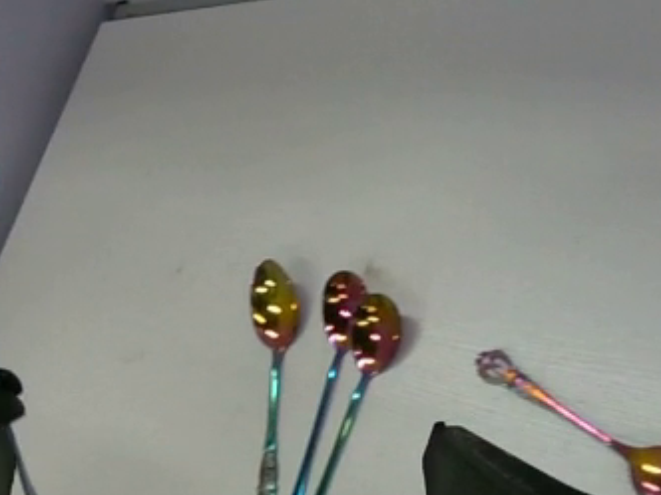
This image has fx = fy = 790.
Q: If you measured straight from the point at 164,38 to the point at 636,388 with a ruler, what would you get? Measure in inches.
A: roughly 23.8 in
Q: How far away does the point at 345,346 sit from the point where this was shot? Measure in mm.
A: About 555 mm from the camera.
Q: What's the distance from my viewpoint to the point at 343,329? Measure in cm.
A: Approximately 54.8 cm.
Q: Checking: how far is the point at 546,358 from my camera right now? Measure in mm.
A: About 486 mm.
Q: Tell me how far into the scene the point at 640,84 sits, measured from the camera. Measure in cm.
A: It's 53.9 cm away.
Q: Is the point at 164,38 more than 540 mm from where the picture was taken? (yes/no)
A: Yes.
